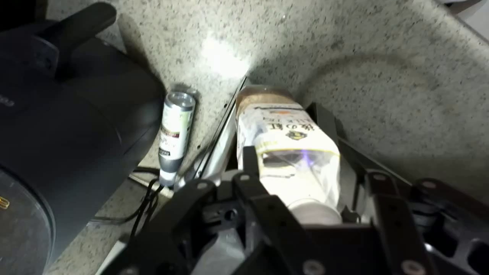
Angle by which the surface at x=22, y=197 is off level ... 5 deg
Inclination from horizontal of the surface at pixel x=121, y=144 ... 87 deg
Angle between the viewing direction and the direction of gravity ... 35 deg
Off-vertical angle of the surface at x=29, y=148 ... 1 deg
